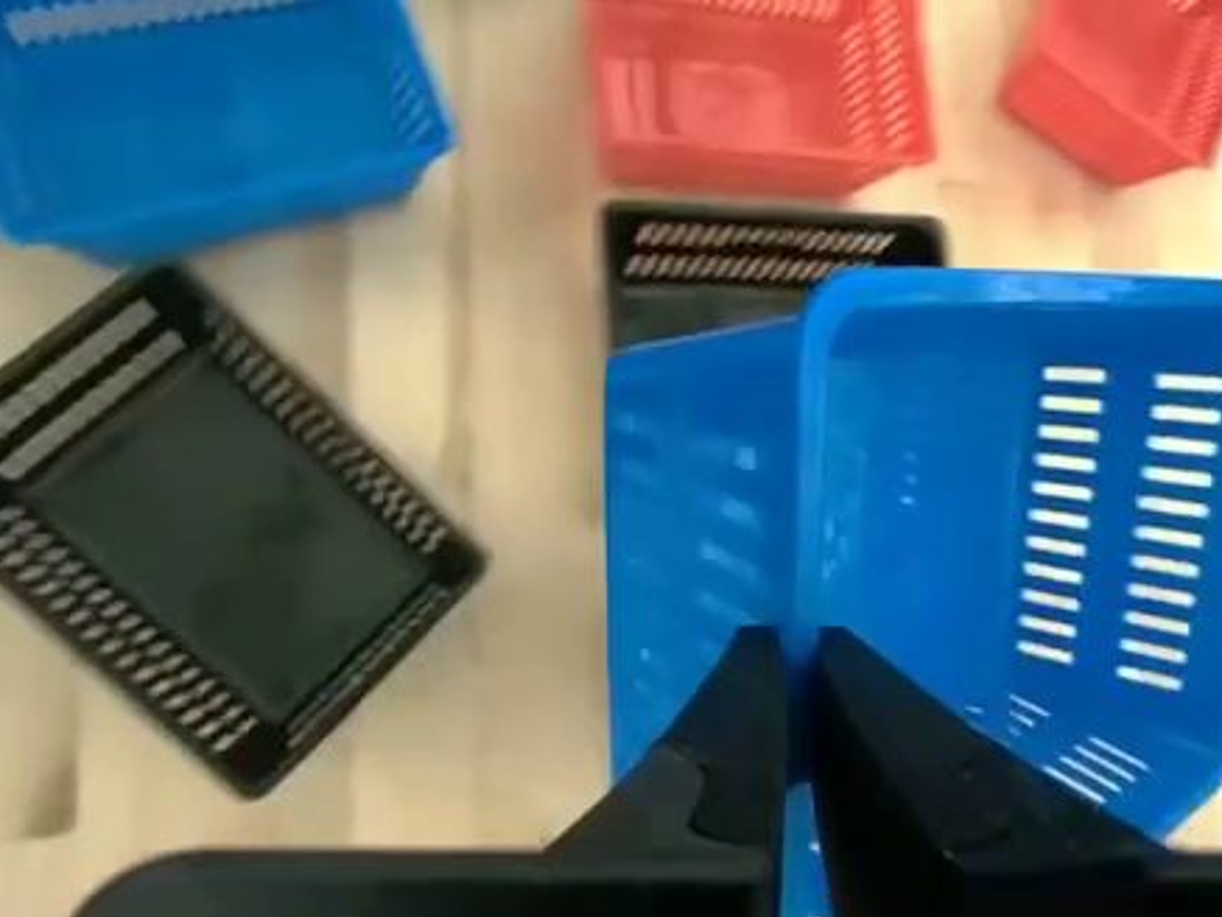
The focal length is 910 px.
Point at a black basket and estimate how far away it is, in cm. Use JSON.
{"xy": [146, 476], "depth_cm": 33.6}
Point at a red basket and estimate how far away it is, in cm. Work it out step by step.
Location: (762, 93)
Opposite edges: (597, 99), (926, 99)
Span in pixels = 926 − 597 = 329 px
Physical span ≈ 14.6 cm
Depth = focal length × physical span / span in pixels = 910 × 14.6 / 329 = 40.4 cm
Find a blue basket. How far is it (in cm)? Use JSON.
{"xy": [949, 465], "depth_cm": 20.4}
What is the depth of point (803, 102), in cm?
43.7
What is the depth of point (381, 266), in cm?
37.2
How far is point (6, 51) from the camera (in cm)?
33.0
